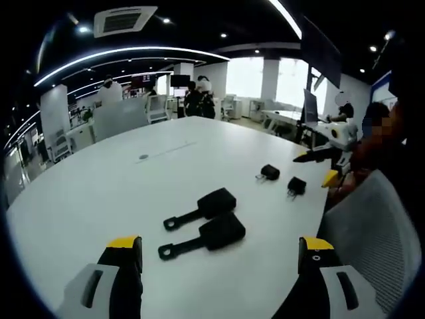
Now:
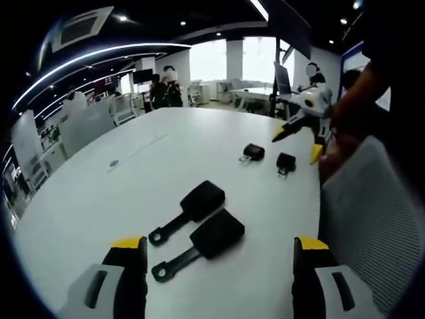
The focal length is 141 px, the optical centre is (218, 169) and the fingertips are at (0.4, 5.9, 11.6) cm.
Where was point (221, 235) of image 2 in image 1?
[224, 232]
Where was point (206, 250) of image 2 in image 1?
[210, 242]
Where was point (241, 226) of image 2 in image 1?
[243, 228]
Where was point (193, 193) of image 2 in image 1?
[210, 195]
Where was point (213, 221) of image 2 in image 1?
[221, 221]
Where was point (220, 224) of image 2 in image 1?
[226, 224]
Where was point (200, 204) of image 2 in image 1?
[214, 205]
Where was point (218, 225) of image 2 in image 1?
[224, 224]
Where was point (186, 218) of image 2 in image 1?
[199, 214]
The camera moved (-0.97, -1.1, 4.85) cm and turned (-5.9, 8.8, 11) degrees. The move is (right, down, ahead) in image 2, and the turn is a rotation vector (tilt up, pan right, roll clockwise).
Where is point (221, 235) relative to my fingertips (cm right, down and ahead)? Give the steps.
Match in image 1: (224, 232)
Lens distortion: small
Without the rotation = (224, 232) rotated by (5.9, -8.8, -11) degrees = (213, 215)
Disparity in y = 215 - 235 = -20 px
Pixels from centre = 215 - 169 = 46 px
Depth = (focal length * move down - pixels from centre * move ahead) / disparity = (141 * (-1.1) - 46 * 4.85) / (-20) = (-155.1 - 223.1) / (-20) = -378.2 / (-20) = 18.9 cm
Right of the camera ~ 0.3 cm
Down from the camera ~ 9.6 cm
Offset = (right, down, depth) - fingertips = (0.3, 9.6, 18.9) - (0.4, 5.9, 11.6) = (-0.1, 3.7, 7.3) cm
Is that point where the fingertips would close? no
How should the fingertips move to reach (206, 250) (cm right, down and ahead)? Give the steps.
Match in image 1: (210, 242)
Lens distortion: too large to triangulate
Depth by eye ~ 17.1 cm
Right of the camera ~ -1.7 cm
Down from the camera ~ 11.2 cm
Offset = (right, down, depth) - fingertips = (-1.7, 11.2, 17.1) - (0.4, 5.9, 11.6) = (-2.1, 5.3, 5.5) cm
Is that point where the fingertips would close? no
